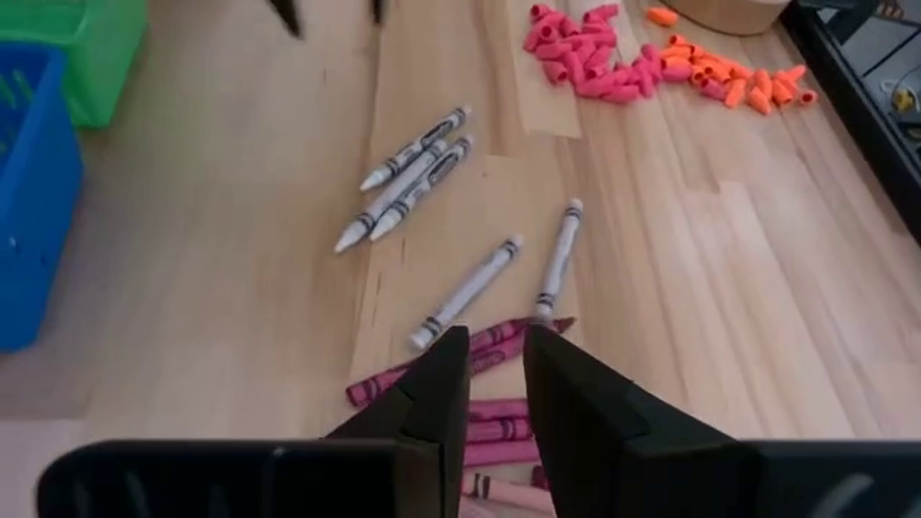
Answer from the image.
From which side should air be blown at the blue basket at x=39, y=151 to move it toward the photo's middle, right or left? left
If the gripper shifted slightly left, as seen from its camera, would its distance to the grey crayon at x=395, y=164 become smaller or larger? smaller
